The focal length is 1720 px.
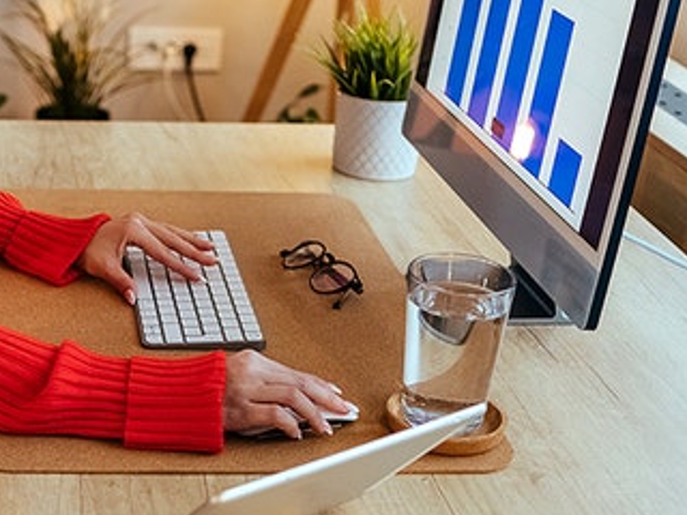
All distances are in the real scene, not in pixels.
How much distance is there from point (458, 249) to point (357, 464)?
26.2 inches

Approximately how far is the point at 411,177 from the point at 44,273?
54cm

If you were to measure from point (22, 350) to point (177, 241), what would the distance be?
0.35m

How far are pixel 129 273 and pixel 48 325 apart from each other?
138mm

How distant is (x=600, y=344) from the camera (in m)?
1.57

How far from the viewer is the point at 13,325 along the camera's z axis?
150cm

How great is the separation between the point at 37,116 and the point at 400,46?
1.65 metres

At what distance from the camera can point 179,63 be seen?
3.61 metres

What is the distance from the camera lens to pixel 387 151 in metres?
1.99

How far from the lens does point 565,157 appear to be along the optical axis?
149 cm

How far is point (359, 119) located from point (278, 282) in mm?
398

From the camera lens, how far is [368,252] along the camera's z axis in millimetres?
1744

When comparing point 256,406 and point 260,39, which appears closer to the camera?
point 256,406

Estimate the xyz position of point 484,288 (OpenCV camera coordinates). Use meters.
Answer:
(0.11, 0.02, 1.39)

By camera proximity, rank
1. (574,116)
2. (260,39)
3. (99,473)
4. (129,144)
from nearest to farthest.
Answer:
1. (99,473)
2. (574,116)
3. (129,144)
4. (260,39)

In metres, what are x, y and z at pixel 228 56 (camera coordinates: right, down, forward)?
(-0.24, -0.43, 3.64)

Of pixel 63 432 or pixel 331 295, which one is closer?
pixel 63 432

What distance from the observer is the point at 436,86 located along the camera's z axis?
1852 millimetres

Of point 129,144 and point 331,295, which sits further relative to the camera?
point 129,144

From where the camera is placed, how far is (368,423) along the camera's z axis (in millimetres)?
1359

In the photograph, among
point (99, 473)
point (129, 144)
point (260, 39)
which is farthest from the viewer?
point (260, 39)

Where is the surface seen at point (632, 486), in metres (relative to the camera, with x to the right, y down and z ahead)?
(0.21, 0.17, 1.31)

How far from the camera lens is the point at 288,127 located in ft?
7.16
